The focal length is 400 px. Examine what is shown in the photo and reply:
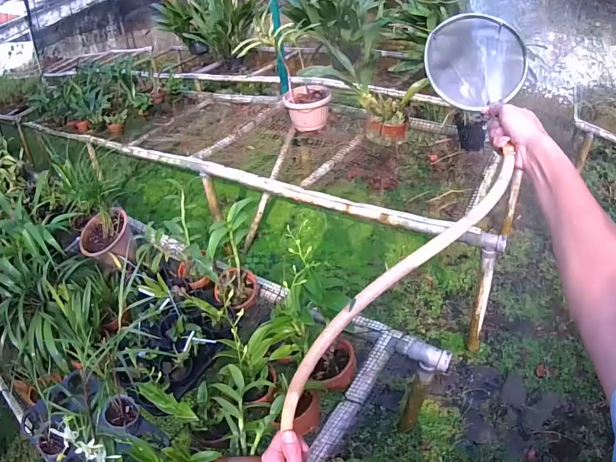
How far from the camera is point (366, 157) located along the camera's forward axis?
2.894 meters

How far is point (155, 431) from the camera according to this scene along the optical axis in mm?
959

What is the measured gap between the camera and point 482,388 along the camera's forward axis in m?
1.494

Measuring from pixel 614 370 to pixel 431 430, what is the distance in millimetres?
1328

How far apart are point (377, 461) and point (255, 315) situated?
73.8 cm

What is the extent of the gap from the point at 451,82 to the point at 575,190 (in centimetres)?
37.2

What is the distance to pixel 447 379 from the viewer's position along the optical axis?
5.060 ft

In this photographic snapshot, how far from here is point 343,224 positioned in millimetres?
2494

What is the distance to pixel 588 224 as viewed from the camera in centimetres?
34.8

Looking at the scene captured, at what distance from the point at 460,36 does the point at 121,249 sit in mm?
1392

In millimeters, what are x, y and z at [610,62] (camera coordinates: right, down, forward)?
(2528, -1527, 2498)

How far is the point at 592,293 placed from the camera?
0.316 m

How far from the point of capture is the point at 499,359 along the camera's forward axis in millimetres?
1592

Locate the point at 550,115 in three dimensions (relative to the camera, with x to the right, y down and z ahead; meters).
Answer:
(2.160, -1.087, 3.059)

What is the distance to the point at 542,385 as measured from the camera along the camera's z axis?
144.9cm

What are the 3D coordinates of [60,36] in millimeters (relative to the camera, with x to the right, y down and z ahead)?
(-3906, -2965, 4772)
